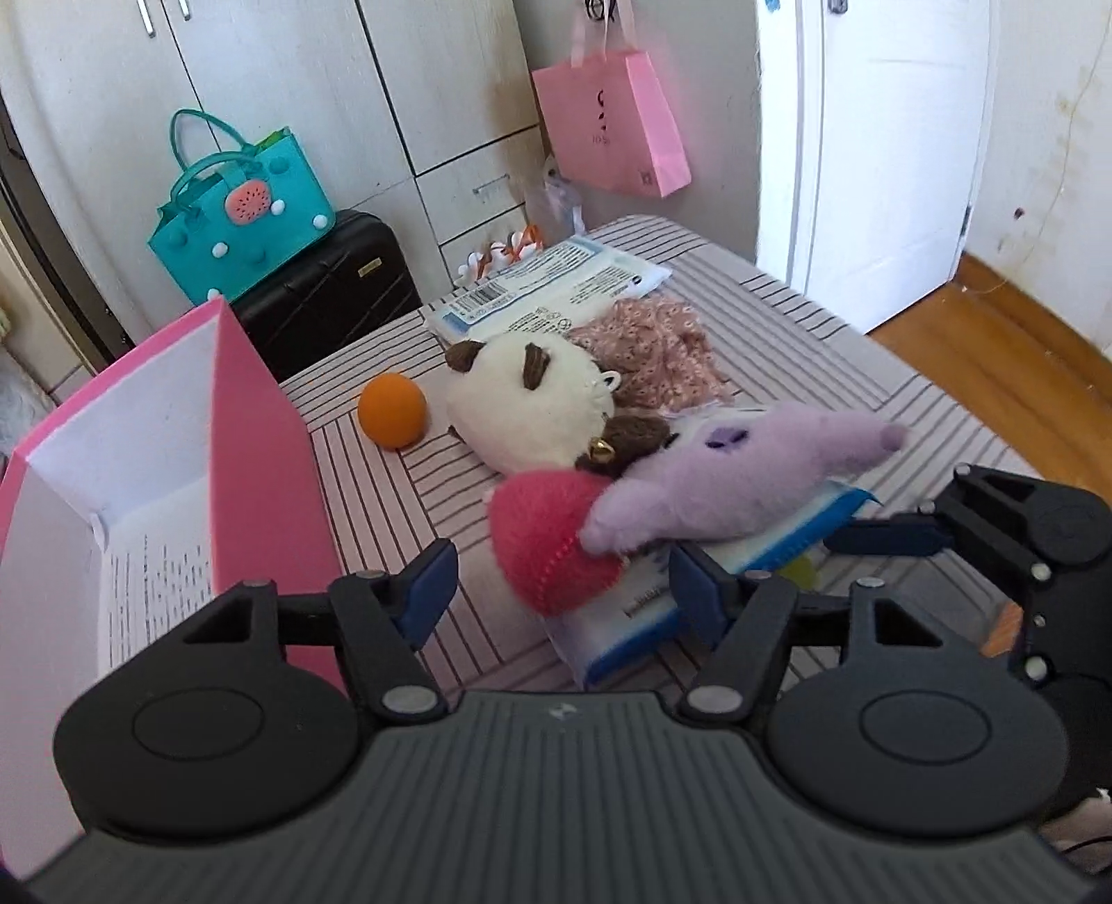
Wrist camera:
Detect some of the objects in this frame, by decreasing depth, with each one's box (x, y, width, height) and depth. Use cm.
1. white cabinet: [418, 129, 127, 114]; 111.3 cm
2. white cabinet: [360, 0, 178, 175]; 91.6 cm
3. black suitcase: [231, 210, 189, 171]; 84.5 cm
4. pink paper bag: [532, 0, 160, 197]; 80.7 cm
5. white door: [163, 0, 248, 209]; 72.5 cm
6. white door: [806, 0, 184, 331]; 68.5 cm
7. teal handbag: [148, 109, 187, 196]; 66.3 cm
8. orange ball: [357, 373, 71, 77]; 27.4 cm
9. pink fuzzy cloth: [566, 298, 165, 114]; 24.6 cm
10. white plush toy: [445, 332, 175, 143]; 21.4 cm
11. red plush toy: [488, 470, 136, 146]; 17.2 cm
12. blue white plastic package: [543, 481, 330, 206]; 15.8 cm
13. purple plush toy: [579, 403, 329, 153]; 15.3 cm

